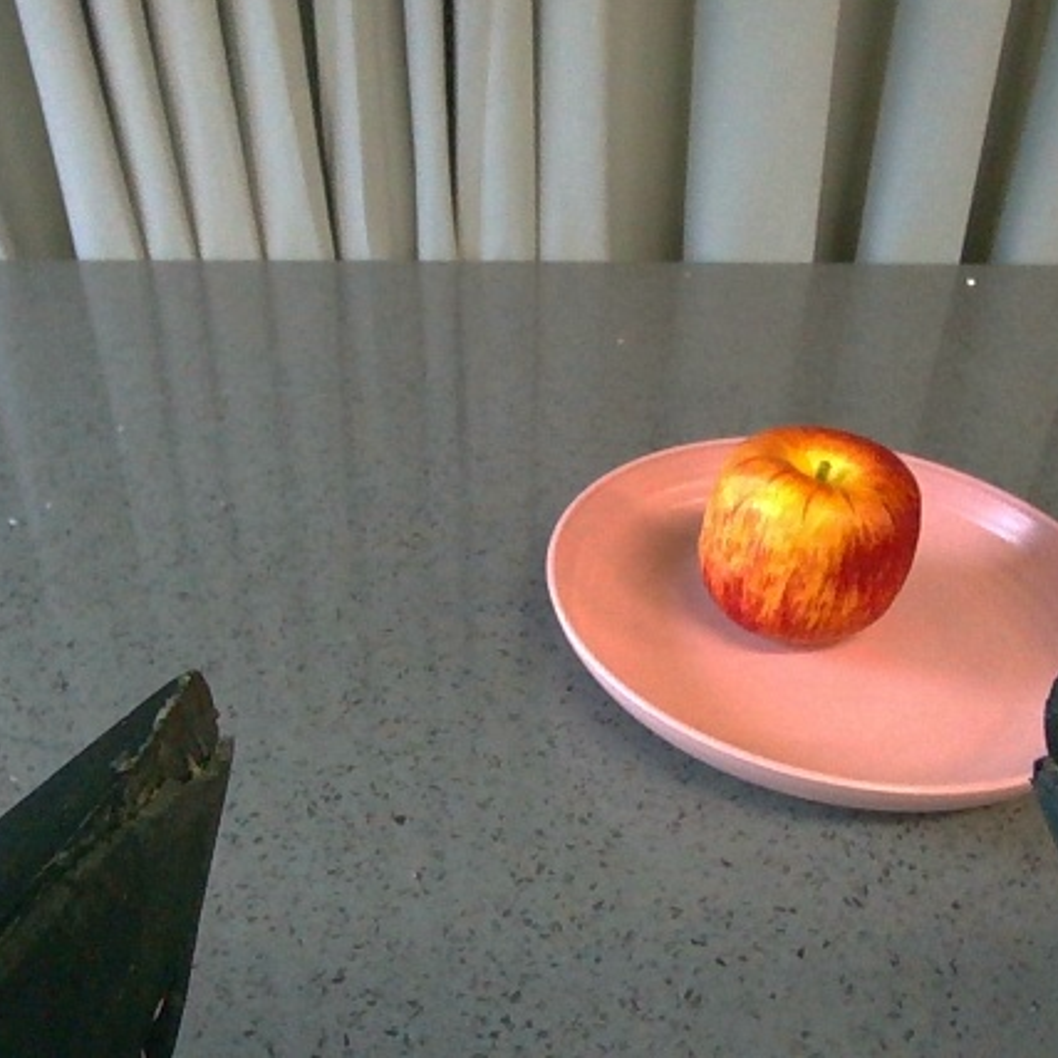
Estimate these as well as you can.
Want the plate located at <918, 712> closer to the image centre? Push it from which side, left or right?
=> right
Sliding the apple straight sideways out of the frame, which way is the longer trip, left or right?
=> left
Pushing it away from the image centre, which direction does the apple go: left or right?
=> right
